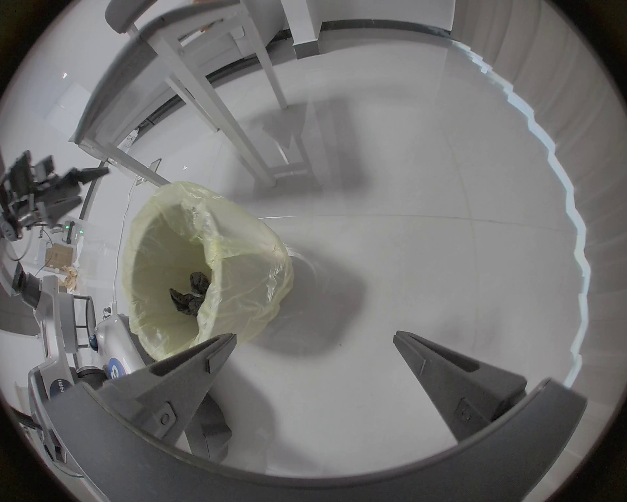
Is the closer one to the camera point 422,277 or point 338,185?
point 422,277

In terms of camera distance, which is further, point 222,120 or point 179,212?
point 222,120

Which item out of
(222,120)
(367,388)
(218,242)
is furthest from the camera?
(367,388)

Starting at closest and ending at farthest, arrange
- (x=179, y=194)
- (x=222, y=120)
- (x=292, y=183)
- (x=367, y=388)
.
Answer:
(x=179, y=194)
(x=222, y=120)
(x=367, y=388)
(x=292, y=183)

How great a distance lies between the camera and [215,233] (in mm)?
157

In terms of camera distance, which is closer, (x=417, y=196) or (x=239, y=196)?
(x=417, y=196)

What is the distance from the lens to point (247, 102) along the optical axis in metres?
0.604

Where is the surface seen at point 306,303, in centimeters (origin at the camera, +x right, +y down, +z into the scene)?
(-1.3, 11.6, 36.6)

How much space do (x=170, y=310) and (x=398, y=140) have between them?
0.663m

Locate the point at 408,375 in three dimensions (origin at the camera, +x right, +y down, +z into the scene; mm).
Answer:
(206, 267, 284)

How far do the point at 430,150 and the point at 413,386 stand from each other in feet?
1.925

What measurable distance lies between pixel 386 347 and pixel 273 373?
0.267 metres

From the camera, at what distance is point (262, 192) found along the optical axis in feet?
1.480

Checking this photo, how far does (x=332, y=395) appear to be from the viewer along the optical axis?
1.017 feet

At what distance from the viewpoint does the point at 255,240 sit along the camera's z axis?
0.177 meters

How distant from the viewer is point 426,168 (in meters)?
0.358

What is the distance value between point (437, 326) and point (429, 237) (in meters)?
0.192

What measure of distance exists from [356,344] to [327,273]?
0.167 metres

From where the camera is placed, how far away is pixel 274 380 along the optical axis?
0.345 m

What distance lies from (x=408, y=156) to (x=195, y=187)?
18.82 inches

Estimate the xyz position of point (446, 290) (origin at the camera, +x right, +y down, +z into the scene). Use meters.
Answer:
(0.287, 0.083, 0.298)

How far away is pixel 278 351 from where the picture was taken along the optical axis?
0.358 meters

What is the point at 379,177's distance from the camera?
1.250ft
